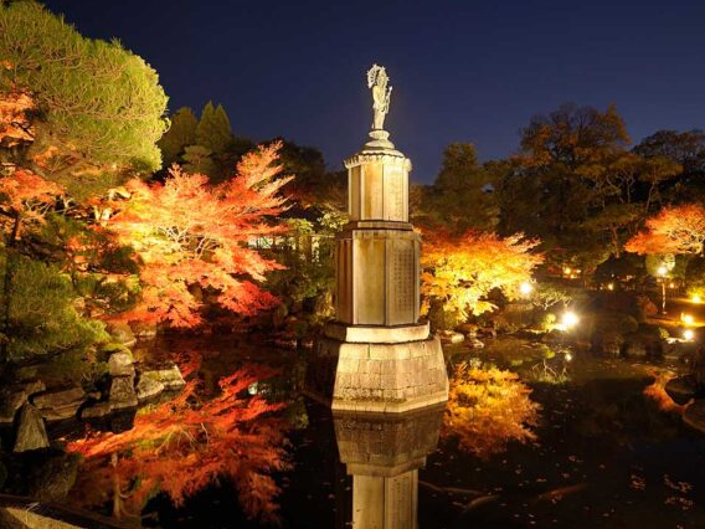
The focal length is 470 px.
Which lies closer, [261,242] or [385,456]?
[385,456]

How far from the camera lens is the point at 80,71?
8.03 meters

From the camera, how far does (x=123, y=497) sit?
7.44 metres

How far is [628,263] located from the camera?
27.6 m

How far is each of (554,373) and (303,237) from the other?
12.7 m

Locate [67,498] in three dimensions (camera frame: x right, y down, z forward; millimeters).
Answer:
(-4208, 3469, 7295)

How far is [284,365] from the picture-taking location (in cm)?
1570

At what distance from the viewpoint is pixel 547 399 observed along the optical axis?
40.5 ft

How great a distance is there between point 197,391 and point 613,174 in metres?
25.9

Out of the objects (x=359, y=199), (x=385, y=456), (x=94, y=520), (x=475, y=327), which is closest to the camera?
(x=94, y=520)

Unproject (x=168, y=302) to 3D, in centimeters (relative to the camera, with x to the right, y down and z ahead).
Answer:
(-593, 122, 1570)

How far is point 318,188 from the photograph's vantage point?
27.4 meters

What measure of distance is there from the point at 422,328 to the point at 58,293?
27.2ft

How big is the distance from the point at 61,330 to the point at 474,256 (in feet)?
45.7

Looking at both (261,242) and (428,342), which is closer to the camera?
(428,342)

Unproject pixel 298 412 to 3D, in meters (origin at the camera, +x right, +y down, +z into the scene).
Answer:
(-1.26, 3.51, 11.33)

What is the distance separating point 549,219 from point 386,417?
2306 cm

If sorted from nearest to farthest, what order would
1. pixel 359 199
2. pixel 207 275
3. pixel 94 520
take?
pixel 94 520
pixel 359 199
pixel 207 275

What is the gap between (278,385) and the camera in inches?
533

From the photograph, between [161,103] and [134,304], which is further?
[134,304]

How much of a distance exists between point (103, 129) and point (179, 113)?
25.8 m

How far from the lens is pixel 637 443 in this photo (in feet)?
31.1

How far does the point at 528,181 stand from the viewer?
30382mm
